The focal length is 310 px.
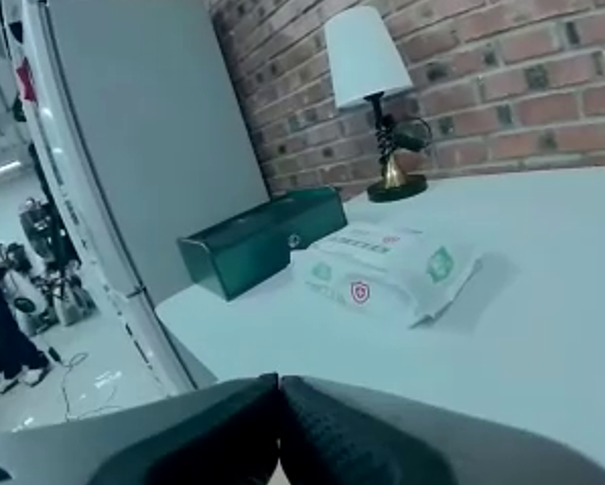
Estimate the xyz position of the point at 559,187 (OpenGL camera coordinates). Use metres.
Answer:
(0.404, 0.079, -0.403)

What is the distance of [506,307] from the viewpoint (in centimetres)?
22.5

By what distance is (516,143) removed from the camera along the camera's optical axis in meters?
0.516

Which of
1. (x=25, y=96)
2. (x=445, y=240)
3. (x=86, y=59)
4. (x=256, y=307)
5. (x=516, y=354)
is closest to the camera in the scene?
(x=516, y=354)

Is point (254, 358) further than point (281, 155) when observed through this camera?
No

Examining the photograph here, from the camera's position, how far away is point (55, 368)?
181.2 centimetres

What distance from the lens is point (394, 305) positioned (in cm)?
24.5

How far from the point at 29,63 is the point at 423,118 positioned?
110.4 cm

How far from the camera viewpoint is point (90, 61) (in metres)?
0.609

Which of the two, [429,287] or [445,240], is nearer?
[429,287]

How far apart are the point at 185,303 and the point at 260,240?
0.150 metres

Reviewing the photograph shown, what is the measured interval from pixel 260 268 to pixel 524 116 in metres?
0.552

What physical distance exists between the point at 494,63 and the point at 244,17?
766 mm

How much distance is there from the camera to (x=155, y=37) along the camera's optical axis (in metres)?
0.722

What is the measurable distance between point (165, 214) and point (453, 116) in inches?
29.67

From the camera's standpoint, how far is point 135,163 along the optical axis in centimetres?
72.4

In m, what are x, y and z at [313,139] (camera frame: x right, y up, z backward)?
(0.036, 0.308, -0.878)

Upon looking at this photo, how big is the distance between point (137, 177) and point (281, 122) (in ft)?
1.571

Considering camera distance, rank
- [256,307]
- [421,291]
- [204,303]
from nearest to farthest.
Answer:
1. [421,291]
2. [256,307]
3. [204,303]

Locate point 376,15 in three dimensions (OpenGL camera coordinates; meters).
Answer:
(0.153, 0.442, -0.505)

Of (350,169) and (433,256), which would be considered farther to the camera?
(350,169)

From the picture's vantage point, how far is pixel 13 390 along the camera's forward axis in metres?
1.587

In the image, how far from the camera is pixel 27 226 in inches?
120.17
